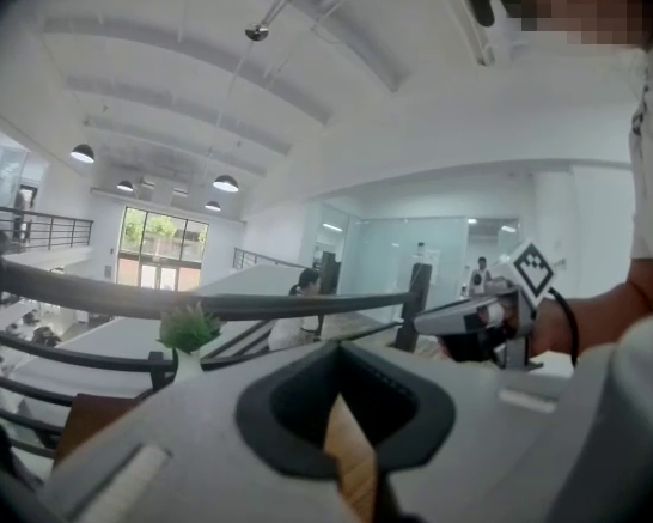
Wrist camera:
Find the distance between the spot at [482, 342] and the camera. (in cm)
Approximately 18.4 cm.
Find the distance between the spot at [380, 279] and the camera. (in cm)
Approximately 405.4 cm.
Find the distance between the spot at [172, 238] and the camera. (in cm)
Approximately 531.9 cm.
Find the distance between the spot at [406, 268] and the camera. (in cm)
Approximately 361.1 cm.
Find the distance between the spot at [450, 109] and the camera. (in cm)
Approximately 126.2 cm.
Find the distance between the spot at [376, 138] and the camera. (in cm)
Approximately 198.6 cm.
